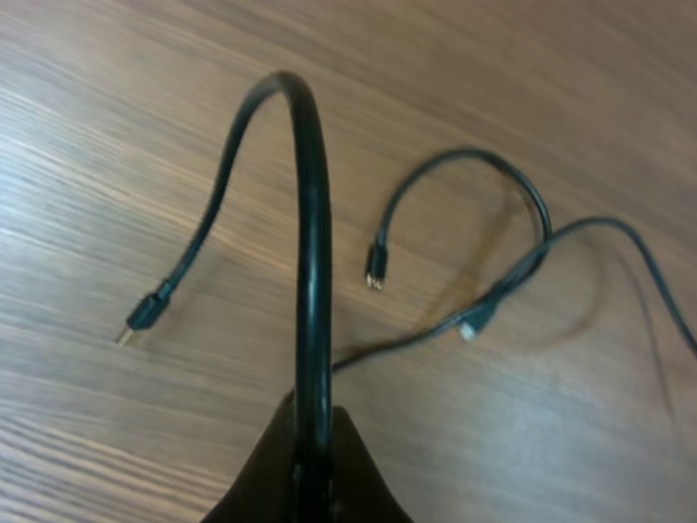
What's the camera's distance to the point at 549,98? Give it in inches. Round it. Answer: 14 in
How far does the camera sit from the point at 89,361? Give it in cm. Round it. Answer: 24 cm
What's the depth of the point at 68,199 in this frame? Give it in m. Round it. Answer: 0.24 m
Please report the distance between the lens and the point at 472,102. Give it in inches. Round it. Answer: 13 in
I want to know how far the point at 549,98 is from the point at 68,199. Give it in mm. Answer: 337 mm
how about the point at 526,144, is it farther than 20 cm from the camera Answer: yes
